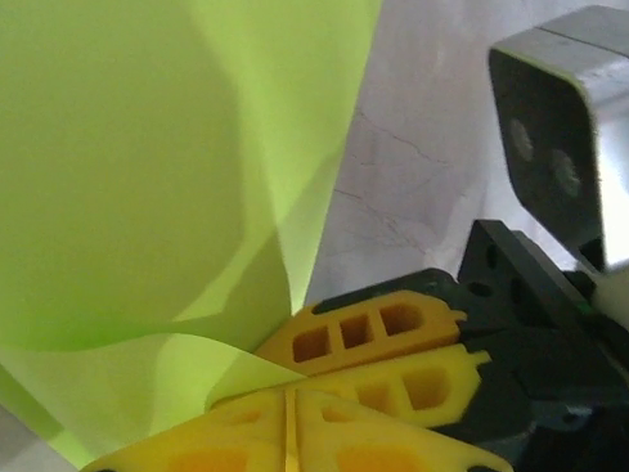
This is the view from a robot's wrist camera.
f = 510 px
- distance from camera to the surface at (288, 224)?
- 13.4 centimetres
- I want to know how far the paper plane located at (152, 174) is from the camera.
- 9.6 centimetres
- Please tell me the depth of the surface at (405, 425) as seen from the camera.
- 7.6 centimetres
